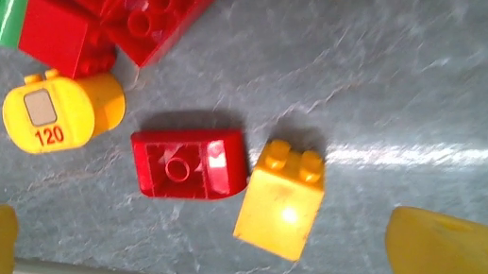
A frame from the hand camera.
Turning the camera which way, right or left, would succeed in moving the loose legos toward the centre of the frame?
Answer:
left
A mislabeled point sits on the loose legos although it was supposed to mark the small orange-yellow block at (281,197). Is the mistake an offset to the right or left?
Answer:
left
